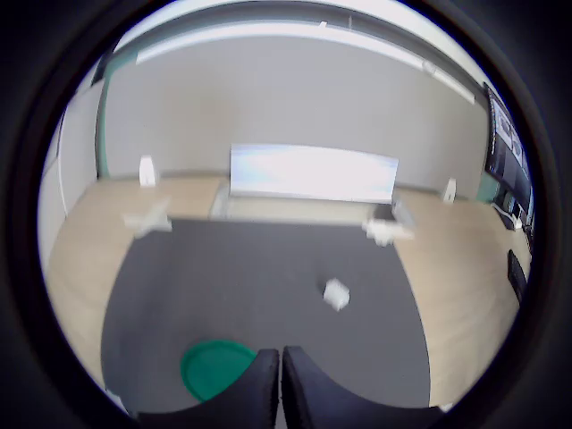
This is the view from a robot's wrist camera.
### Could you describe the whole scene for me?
A round, wide-angle view looks over a pale table with a dark mat on it. A green round item and a small white object rest on the mat, and a bright, wide panel stands at the far edge in front of a plain light wall. Black gripper fingers reach in from the bottom, and there is a screen off to the right.

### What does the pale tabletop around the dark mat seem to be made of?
Light wood or wood-look laminate

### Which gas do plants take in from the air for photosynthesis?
Carbon dioxide

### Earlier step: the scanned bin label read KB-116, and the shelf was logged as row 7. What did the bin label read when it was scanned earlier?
KB-116

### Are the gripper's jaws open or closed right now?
They look closed or very nearly closed, with just a thin gap between them.

### Distance between the spot at (335, 293) and the green lid at (217, 369) please
14.7 cm

### How far does the spot at (201, 51) lie from the point of view of this shot?
29.4 cm

